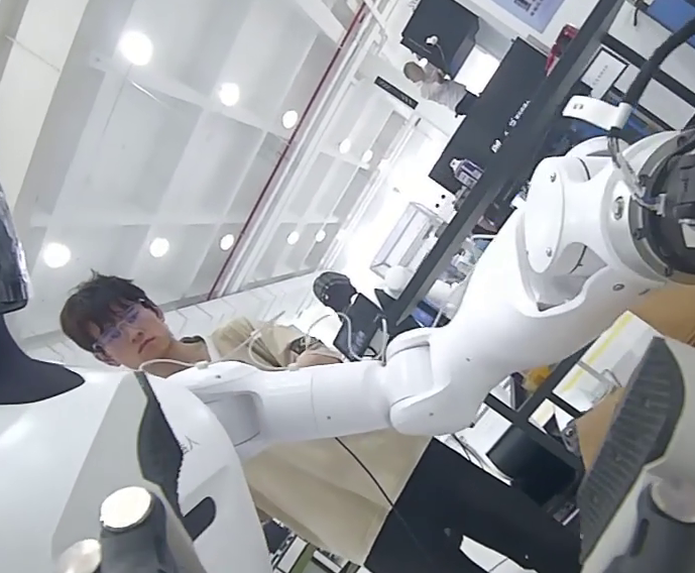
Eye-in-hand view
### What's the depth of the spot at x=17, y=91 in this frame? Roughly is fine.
It's 3.41m away.

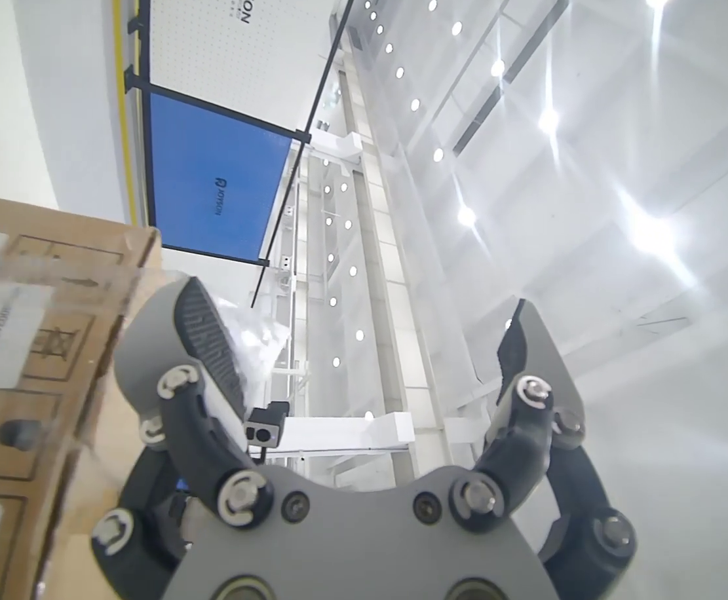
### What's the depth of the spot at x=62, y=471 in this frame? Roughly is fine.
It's 0.11m away.

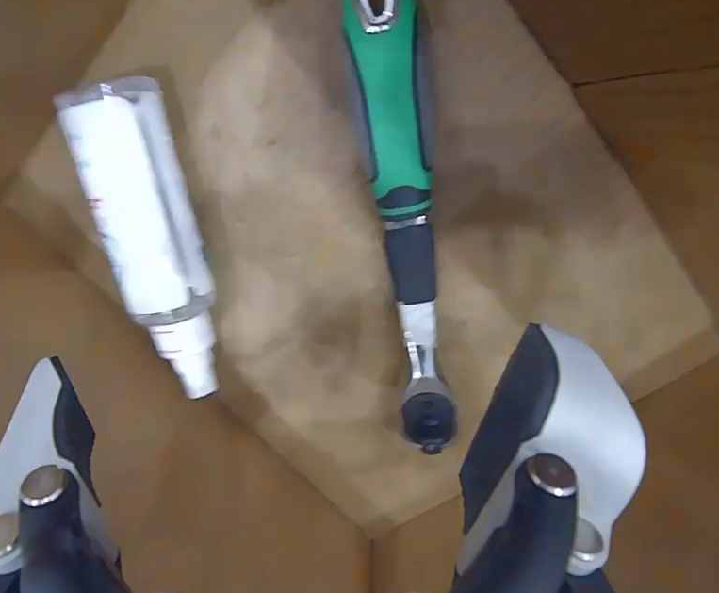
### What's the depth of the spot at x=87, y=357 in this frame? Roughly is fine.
It's 0.20m away.

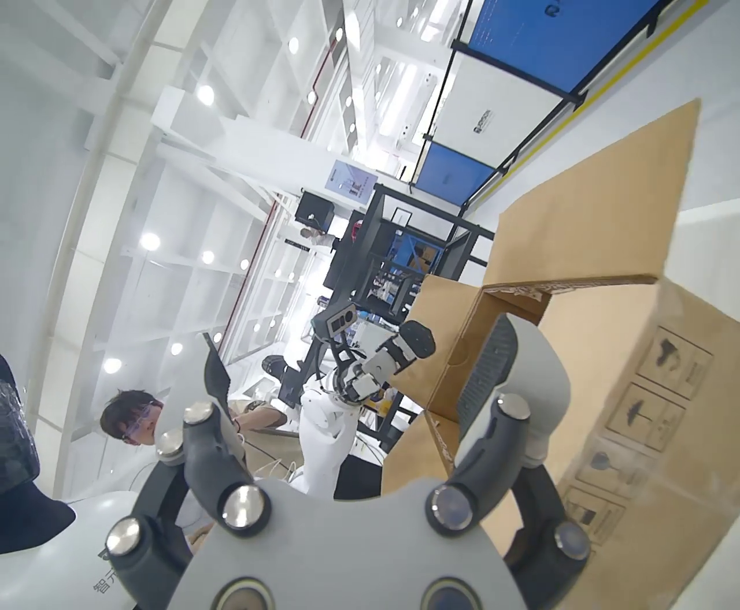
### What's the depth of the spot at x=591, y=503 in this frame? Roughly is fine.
It's 0.17m away.

